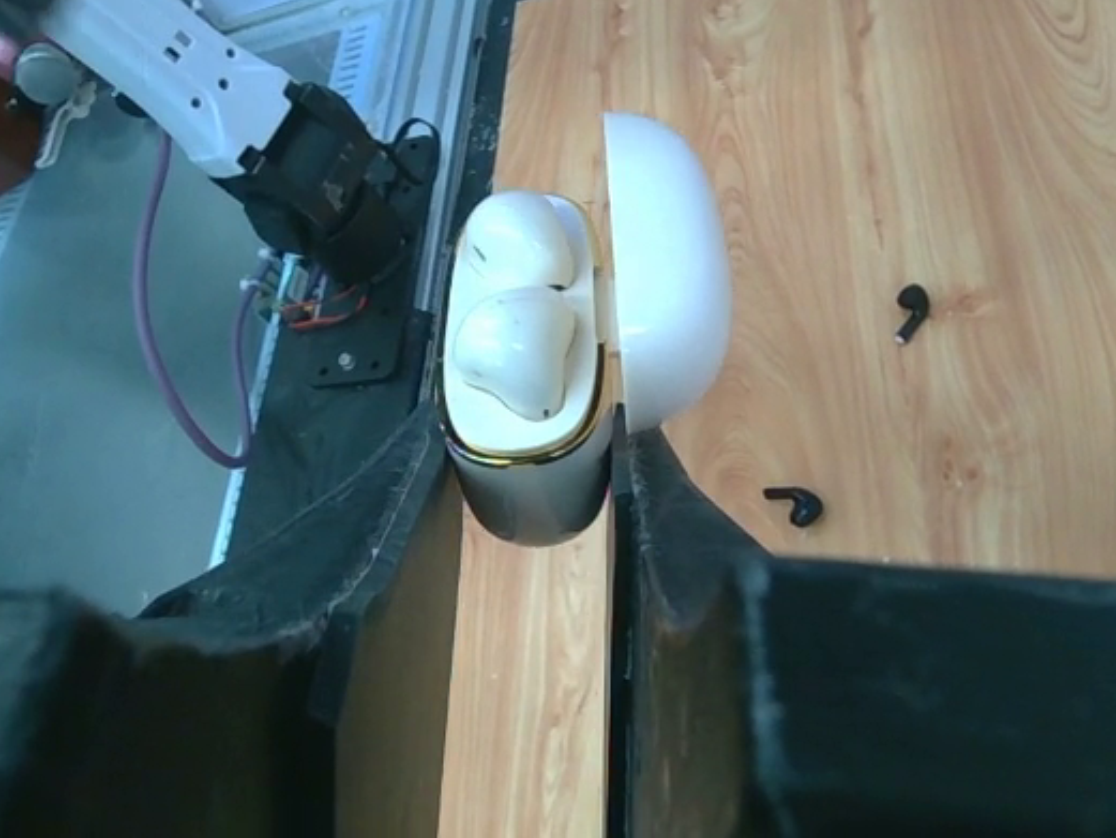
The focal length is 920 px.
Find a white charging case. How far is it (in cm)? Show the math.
Location: (547, 313)
Endpoints: (453, 455), (702, 172)
Size in the image = √((702 - 453)² + (455 - 172)²) = 377 px
Actual size ≈ 5.0 cm
Distance = focal length × actual size / size in the image = 920 × 5.0 / 377 = 12.2 cm
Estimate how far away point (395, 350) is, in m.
0.595
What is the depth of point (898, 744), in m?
0.030
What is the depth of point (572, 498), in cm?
11.8
